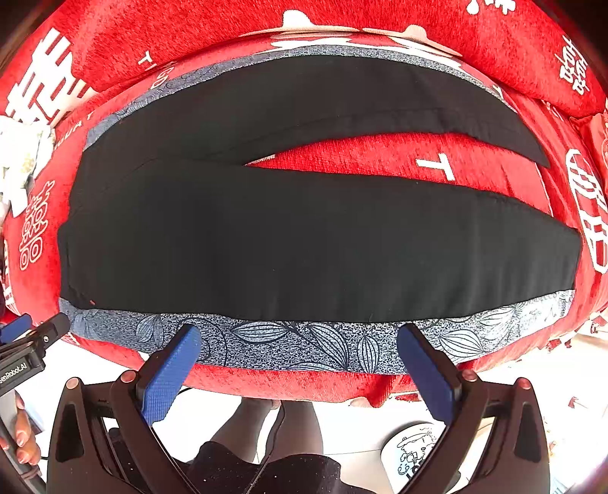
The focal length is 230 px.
Can you tell how far point (x=401, y=211) is from the camera, in millimetres? Reply in plain English.
Answer:
Maybe 183 mm.
Estimate how far from the lens point (x=340, y=286) is. Give it in millimetres. Reply in plain English.
Answer:
It's 179 mm away.
Tell me the distance between the camera and point (x=160, y=256). Give it in millimetres. Reply in plain English.
Answer:
Maybe 197 mm.
Is point (x=287, y=96) less than 300 mm away from where the picture was taken?
Answer:
Yes.
